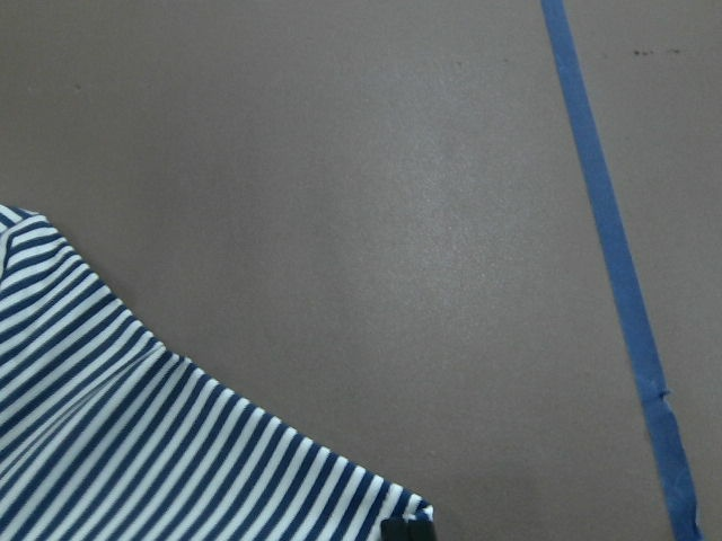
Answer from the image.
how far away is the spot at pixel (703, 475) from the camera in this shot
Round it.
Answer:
about 16 centimetres
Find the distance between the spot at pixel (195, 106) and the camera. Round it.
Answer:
about 23 centimetres
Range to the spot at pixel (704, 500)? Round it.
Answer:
about 16 centimetres
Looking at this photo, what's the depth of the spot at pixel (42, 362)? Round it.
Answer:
about 17 centimetres
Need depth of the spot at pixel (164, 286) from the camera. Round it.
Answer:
about 19 centimetres
